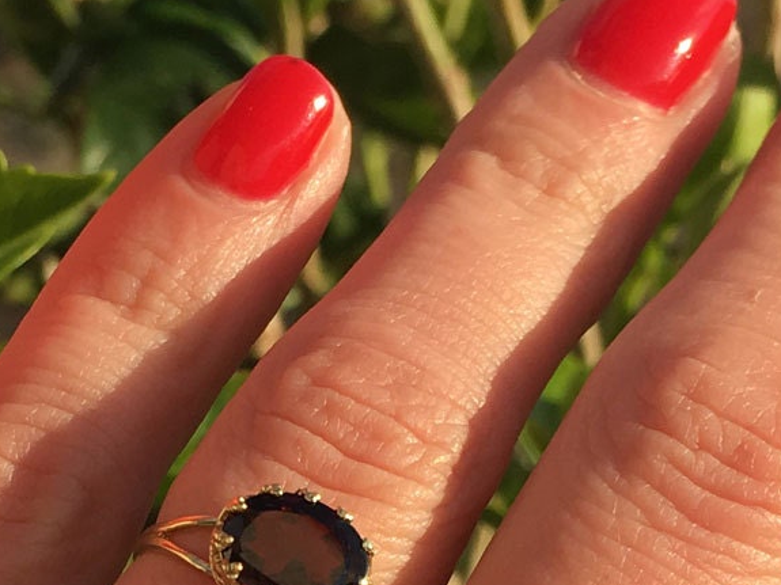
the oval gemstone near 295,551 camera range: 160 mm
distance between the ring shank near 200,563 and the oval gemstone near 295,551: 7 mm
